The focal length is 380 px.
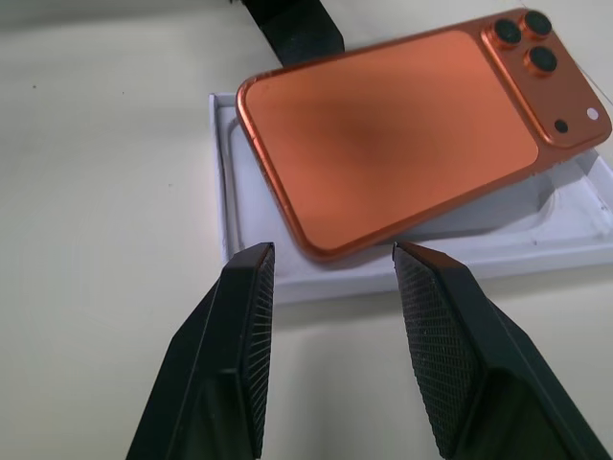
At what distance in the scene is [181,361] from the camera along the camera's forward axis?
0.060 meters

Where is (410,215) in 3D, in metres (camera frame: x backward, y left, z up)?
(-0.141, -0.040, 0.005)

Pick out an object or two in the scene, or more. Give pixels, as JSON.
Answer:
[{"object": "open white box tray", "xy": [498, 258]}]

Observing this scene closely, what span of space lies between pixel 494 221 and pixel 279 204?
0.103 m

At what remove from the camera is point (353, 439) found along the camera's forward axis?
0.102 meters

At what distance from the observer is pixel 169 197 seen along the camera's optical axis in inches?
6.25

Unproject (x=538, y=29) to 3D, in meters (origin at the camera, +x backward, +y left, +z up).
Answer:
(-0.172, -0.109, 0.092)

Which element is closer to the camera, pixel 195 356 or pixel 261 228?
pixel 195 356

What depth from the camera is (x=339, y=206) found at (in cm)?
13.7

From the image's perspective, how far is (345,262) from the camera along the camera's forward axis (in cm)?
14.5

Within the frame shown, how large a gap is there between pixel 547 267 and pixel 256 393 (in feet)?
0.515

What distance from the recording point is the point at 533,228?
17.3 centimetres

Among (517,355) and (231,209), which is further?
(231,209)

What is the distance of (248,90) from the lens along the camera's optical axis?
14.5 centimetres

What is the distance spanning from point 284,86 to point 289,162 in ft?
0.107

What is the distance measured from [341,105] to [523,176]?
82mm

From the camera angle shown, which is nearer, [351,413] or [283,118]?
[351,413]

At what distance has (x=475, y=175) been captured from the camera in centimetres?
15.3
